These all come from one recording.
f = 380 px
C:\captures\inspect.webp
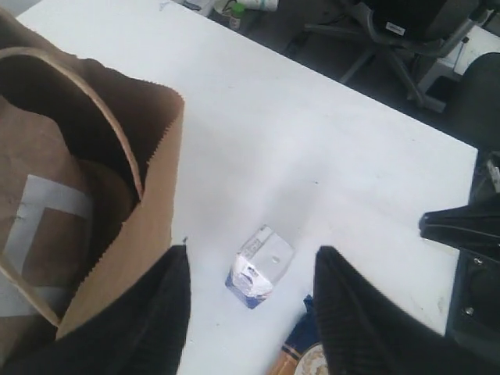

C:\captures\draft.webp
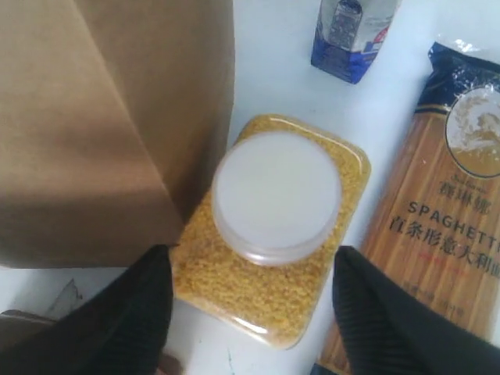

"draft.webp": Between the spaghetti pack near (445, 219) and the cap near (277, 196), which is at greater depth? the spaghetti pack
